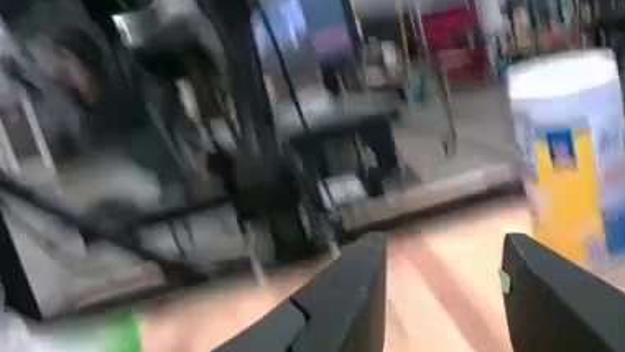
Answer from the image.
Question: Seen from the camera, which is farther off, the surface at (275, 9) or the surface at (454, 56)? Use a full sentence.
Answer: Seen from the camera, of the surface at (275, 9) and the surface at (454, 56) the further one is the surface at (454, 56).

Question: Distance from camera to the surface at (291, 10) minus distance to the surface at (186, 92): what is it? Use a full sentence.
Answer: The difference in camera distance, the surface at (291, 10) minus the surface at (186, 92), is 29.8 inches.

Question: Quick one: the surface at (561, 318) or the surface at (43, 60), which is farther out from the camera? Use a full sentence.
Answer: Of the surface at (43, 60) and the surface at (561, 318), the camera is farther from the surface at (43, 60).

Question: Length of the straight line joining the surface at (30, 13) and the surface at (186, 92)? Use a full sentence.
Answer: Going straight from the surface at (30, 13) to the surface at (186, 92) covers 4.7 inches.

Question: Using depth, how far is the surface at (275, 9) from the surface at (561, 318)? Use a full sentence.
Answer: The distance of the surface at (275, 9) from the surface at (561, 318) is about 50.7 inches.

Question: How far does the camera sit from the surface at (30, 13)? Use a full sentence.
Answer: The distance from the camera to the surface at (30, 13) is 14.0 inches.

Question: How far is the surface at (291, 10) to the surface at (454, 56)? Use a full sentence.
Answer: From the surface at (291, 10) to the surface at (454, 56) it is 171.6 inches.

